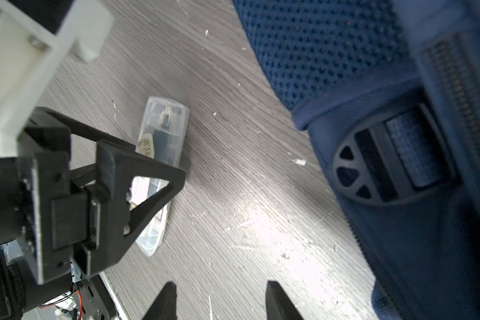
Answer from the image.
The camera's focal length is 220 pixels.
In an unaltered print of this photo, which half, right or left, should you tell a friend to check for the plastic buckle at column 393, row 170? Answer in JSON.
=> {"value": "right"}
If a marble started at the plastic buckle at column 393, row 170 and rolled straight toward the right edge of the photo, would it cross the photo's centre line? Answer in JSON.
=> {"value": "no"}
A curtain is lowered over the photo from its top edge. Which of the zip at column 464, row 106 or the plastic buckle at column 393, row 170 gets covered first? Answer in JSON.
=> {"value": "the zip"}
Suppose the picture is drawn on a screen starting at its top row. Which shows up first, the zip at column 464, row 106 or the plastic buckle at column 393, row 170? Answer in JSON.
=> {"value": "the zip"}
